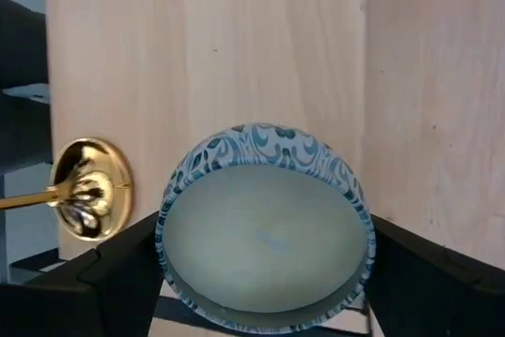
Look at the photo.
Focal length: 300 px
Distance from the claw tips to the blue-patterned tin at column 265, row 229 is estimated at 2.5 cm.
